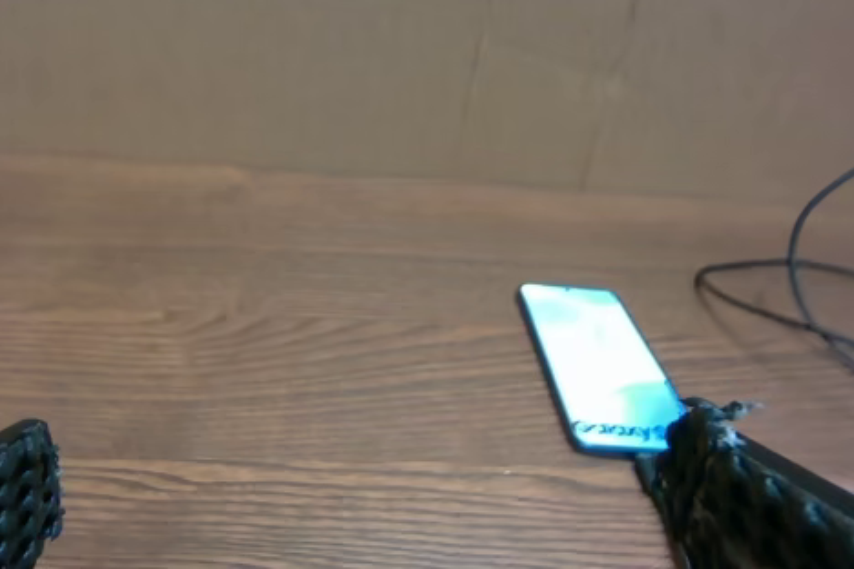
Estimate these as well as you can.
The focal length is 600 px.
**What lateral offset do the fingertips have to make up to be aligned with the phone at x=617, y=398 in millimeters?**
The arm's lateral step to align the jaws with the phone at x=617, y=398 is 162 mm right.

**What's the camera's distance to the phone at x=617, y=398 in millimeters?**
From the lens, the phone at x=617, y=398 is about 349 mm away.

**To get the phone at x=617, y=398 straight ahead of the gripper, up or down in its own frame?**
To aim directly at the phone at x=617, y=398, the end effector must shift, in its own frame, down.

